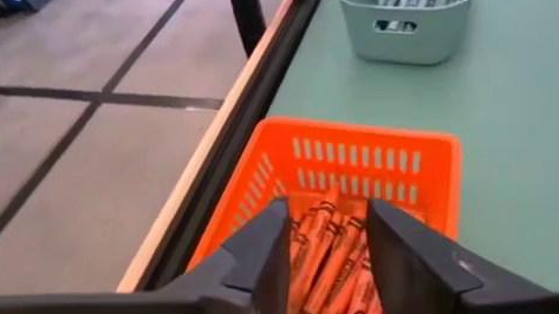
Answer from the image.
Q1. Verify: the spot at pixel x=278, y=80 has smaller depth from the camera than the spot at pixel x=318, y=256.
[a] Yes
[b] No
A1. [b]

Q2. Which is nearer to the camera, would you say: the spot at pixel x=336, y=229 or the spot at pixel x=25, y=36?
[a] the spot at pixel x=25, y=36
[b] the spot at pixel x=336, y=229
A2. [b]

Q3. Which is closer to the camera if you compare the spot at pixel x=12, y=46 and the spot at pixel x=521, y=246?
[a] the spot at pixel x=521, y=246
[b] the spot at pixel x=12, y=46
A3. [a]

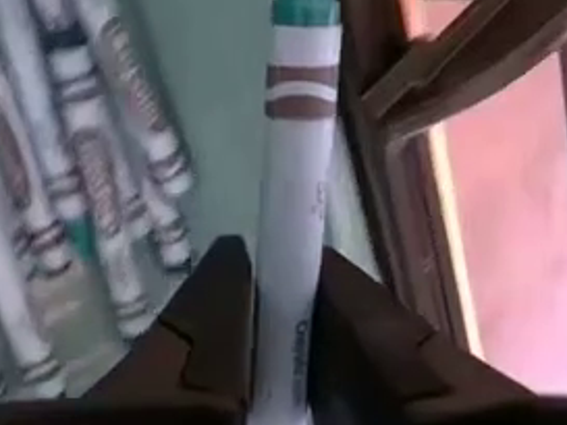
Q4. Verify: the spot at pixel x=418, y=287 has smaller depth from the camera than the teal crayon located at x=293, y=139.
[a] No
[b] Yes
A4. [a]

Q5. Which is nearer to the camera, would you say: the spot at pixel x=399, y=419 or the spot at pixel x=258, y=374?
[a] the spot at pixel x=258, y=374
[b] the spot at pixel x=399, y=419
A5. [b]

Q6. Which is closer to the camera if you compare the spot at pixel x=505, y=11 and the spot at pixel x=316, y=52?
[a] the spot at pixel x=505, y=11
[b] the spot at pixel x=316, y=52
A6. [b]

